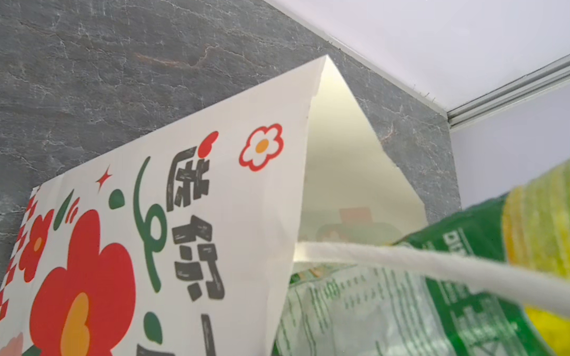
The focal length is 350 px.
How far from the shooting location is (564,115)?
74.7cm

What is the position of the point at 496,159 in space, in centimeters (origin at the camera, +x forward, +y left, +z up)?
(81.4, -45.4, 3.7)

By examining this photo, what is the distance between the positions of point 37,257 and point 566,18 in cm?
85.9

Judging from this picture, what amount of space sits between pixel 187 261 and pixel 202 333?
0.023m

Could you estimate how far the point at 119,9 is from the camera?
40.1 centimetres

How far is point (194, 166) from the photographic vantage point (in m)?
0.130

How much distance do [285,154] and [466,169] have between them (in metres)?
0.848

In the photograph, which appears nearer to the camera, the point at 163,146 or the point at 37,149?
the point at 163,146

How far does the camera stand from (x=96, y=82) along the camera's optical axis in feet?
1.180

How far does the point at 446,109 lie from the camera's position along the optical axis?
0.903m

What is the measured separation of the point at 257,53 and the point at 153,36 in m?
0.159

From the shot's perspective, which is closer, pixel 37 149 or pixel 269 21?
pixel 37 149

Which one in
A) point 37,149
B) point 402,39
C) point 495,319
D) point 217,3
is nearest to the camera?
point 495,319

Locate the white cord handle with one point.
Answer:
(455,271)

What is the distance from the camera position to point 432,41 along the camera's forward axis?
71.1 centimetres

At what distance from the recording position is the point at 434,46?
0.722 m

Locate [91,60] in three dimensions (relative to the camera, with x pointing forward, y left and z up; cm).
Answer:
(36.3, 20.7, 11.7)

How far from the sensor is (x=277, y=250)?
0.318 ft
